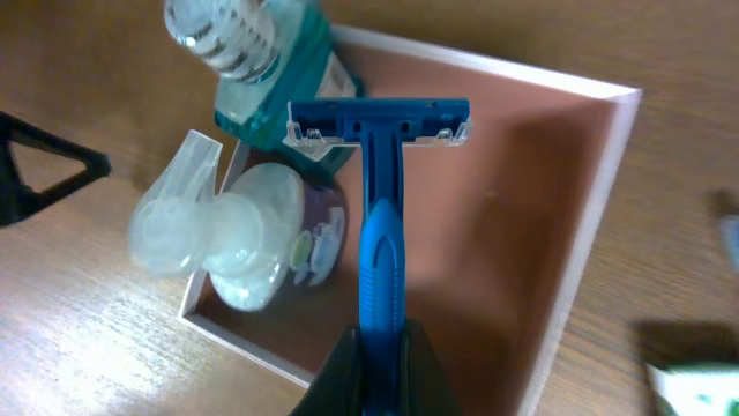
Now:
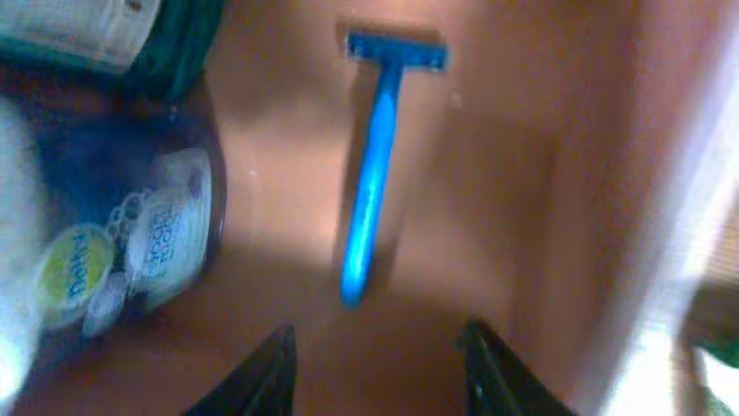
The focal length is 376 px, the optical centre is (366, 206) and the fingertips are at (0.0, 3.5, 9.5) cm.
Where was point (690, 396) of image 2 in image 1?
[648, 402]
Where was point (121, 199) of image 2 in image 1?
[317, 224]
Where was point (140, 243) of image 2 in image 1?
[317, 250]
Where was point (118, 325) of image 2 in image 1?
[302, 284]
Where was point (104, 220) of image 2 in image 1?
[311, 232]
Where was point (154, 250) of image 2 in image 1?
[319, 256]
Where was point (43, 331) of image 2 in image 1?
[286, 276]
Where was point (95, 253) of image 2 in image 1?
[306, 248]
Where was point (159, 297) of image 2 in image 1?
[315, 281]
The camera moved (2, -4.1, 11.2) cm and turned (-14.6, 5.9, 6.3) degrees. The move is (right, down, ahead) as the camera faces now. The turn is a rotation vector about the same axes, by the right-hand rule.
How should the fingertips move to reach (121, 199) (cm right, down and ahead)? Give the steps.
Same point in image 1: (317, 224)
Lens distortion: small
Corrected for the turn = (317, 224) rotated by (14.6, -5.9, -6.3) degrees = (272, 134)
Disparity in x = 272 - 121 = 151 px
Pixels from centre = 272 - 366 = -94 px
Depth = (focal length * move right - pixels from centre * move ahead) / disparity = (376 * 2 - (-94) * 11.2) / 151 = (752 - (-1052.8)) / 151 = 1804.8 / 151 = 12.0 cm
Right of the camera = (x - centre x) * depth / focal length = (121 - 366) * 12.0 / 376 = -7.8 cm
Down from the camera = (y - centre y) * depth / focal length = (199 - 206) * 12.0 / 376 = -0.2 cm
Offset = (right, down, depth) - fingertips = (-7.8, -0.2, 12.0) - (0.0, 3.5, 9.5) = (-7.8, -3.7, 2.5) cm
Is that point where the fingertips would close? no
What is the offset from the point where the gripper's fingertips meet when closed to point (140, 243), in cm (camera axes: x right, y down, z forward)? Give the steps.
Same point in image 1: (317, 250)
Lens distortion: small
Corrected for the turn = (317, 250) rotated by (14.6, -5.9, -6.3) degrees = (277, 161)
Disparity in x = 277 - 140 = 137 px
Pixels from centre = 277 - 366 = -89 px
Depth = (focal length * move right - pixels from centre * move ahead) / disparity = (376 * 2 - (-89) * 11.2) / 137 = (752 - (-996.8)) / 137 = 1748.8 / 137 = 12.8 cm
Right of the camera = (x - centre x) * depth / focal length = (140 - 366) * 12.8 / 376 = -7.7 cm
Down from the camera = (y - centre y) * depth / focal length = (243 - 206) * 12.8 / 376 = 1.3 cm
Offset = (right, down, depth) - fingertips = (-7.7, 1.3, 12.8) - (0.0, 3.5, 9.5) = (-7.7, -2.2, 3.3) cm
Is that point where the fingertips would close? no
